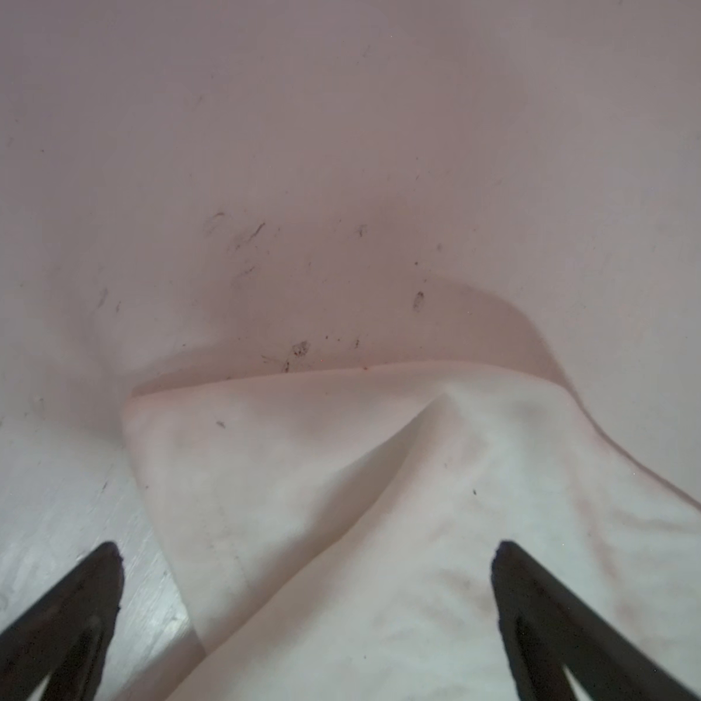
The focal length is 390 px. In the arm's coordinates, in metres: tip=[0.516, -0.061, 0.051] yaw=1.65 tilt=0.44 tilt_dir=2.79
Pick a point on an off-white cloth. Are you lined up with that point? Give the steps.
Off-white cloth: pixel (336, 492)
Going straight down, the gripper lands at: (280, 502)
Offset right in the picture ≈ 0.019 m
Offset up in the picture ≈ 0.001 m
Picture right, in the arm's axes = (cos(yaw), sin(yaw)) = (cos(1.65), sin(1.65)) = (-0.079, 0.997)
Picture up, in the arm's axes = (-sin(yaw), cos(yaw)) = (-0.997, -0.079)
Move = offset right × picture right + offset up × picture up = 0.019 × (-0.079, 0.997) + 0.001 × (-0.997, -0.079) = (-0.002, 0.019) m
Target = tip + move = (0.516, -0.061) + (-0.002, 0.019) = (0.514, -0.042) m
Distance to move = √((-0.002)² + 0.019²) = 0.019 m
Lined up (within 0.02 m)? 0.019 < 0.02, so yes
